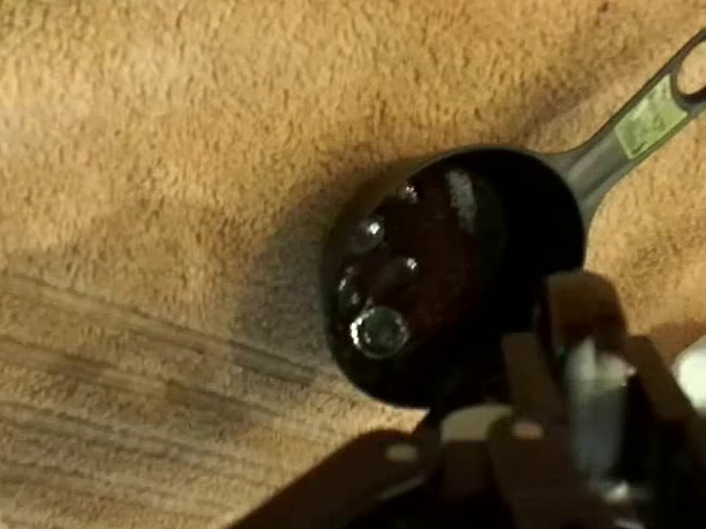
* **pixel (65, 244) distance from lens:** 26.5 cm
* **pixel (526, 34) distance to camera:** 29.4 cm
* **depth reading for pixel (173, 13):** 25.8 cm
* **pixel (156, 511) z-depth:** 29.6 cm
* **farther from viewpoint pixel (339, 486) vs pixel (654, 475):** pixel (654, 475)
